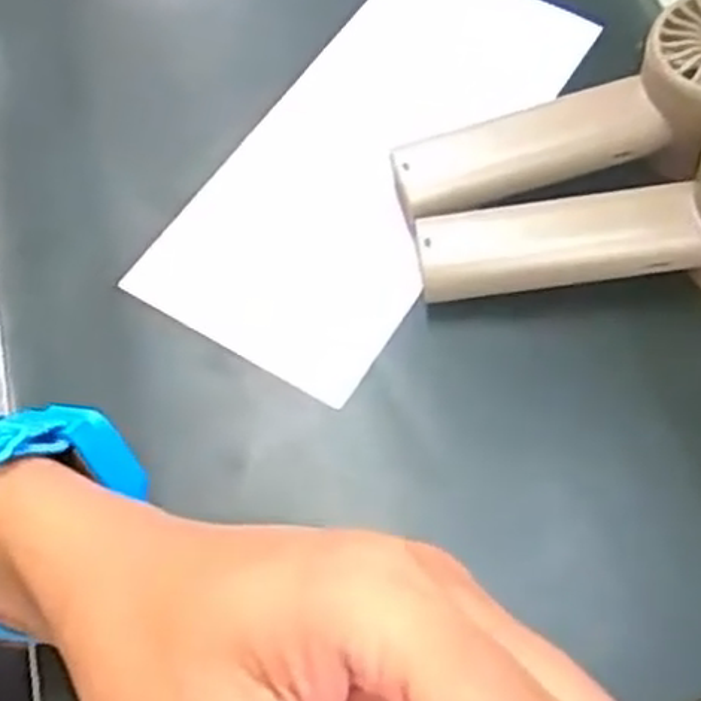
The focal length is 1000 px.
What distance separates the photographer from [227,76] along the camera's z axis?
17.35 inches

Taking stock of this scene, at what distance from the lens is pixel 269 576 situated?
0.626 ft

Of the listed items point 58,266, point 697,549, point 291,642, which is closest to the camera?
point 291,642

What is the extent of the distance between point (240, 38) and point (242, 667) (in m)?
0.335

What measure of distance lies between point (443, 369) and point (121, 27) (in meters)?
0.229

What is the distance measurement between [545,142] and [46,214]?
20.1 cm

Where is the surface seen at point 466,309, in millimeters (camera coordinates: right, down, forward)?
(44, -16, 378)

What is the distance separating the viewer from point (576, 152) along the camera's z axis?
0.389 m

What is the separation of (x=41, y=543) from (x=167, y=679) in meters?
0.054

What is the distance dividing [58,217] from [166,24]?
0.118 metres

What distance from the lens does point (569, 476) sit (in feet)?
1.205

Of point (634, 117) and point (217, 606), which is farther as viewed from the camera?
point (634, 117)

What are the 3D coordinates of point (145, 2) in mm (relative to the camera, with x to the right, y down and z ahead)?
(-97, -166, 477)

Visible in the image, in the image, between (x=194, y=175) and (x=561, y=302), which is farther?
(x=194, y=175)

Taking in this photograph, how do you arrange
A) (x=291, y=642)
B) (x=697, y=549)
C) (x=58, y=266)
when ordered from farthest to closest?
(x=58, y=266), (x=697, y=549), (x=291, y=642)

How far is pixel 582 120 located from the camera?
0.388 m

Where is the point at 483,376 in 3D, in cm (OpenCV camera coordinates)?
(5.0, 1.0, 37.6)

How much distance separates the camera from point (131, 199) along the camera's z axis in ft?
1.346

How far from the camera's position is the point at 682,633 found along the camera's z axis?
13.64 inches

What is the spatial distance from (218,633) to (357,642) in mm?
28

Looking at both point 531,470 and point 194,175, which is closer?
point 531,470

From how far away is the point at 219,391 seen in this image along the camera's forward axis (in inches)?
14.86

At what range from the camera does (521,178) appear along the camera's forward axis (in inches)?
15.39
